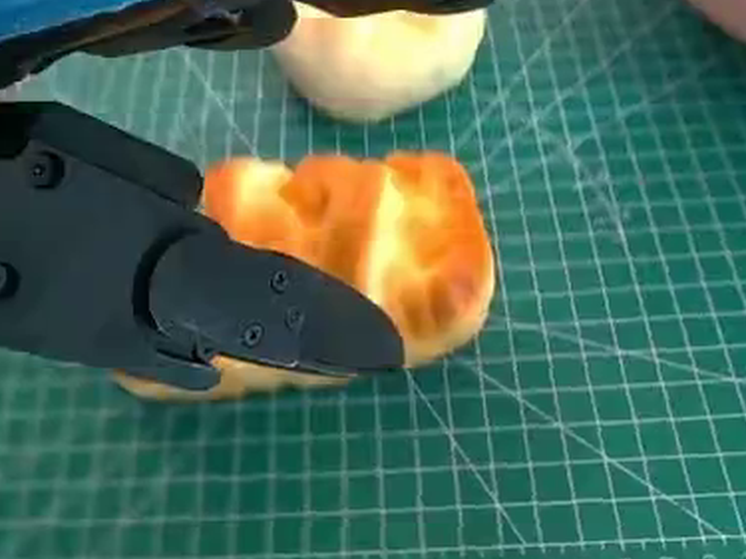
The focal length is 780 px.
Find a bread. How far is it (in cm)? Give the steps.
Pixel: (369, 68)
Edges: (279, 61), (467, 68)
Apparent span = √((467 - 279)² + (68 - 61)²) = 188 px
Real span ≈ 6.4 cm
Depth = focal length · real span / apparent span = 780 · 6.4 / 188 = 26.6 cm
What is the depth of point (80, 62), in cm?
30.3
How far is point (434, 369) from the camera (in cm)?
21.6
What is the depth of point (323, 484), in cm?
20.1
